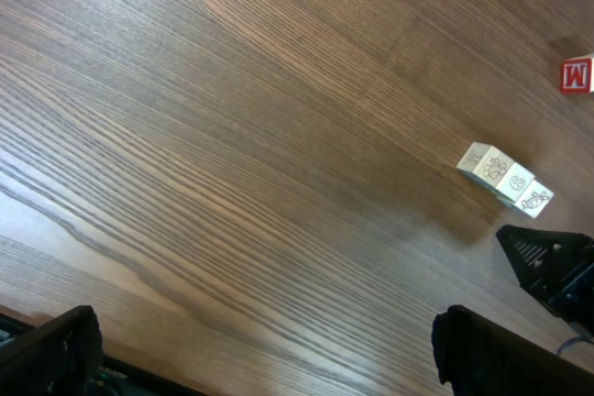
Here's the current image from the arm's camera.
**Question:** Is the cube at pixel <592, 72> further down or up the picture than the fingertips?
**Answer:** Up

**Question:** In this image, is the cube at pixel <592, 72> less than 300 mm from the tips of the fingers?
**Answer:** Nope

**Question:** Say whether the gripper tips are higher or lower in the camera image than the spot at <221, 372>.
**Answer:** Higher

